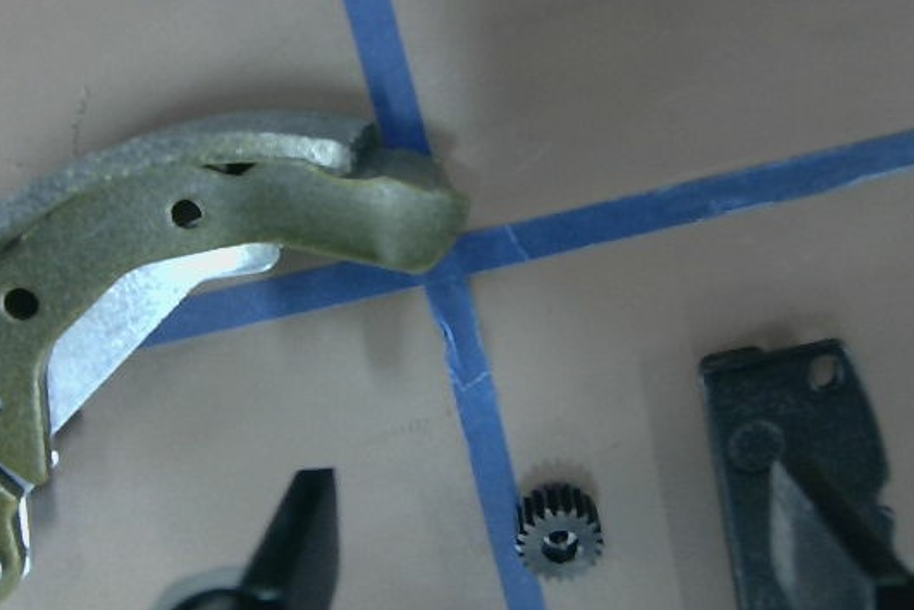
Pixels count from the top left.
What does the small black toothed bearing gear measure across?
Roughly 2.0 centimeters
